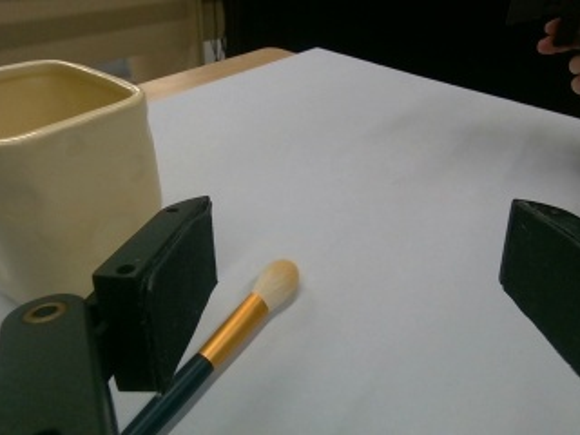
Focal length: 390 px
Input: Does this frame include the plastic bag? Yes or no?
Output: no
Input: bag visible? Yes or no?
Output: no
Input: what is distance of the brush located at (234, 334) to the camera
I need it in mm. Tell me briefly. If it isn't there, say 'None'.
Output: From the viewpoint of this photo, the brush located at (234, 334) is 213 millimeters away.
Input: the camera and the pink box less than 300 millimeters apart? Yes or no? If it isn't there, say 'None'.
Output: None
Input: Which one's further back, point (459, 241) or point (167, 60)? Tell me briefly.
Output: Seen from the camera, of point (459, 241) and point (167, 60) the further one is point (167, 60).
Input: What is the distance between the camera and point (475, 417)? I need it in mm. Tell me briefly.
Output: Seen from the camera, point (475, 417) lies at a depth of 188 millimeters.
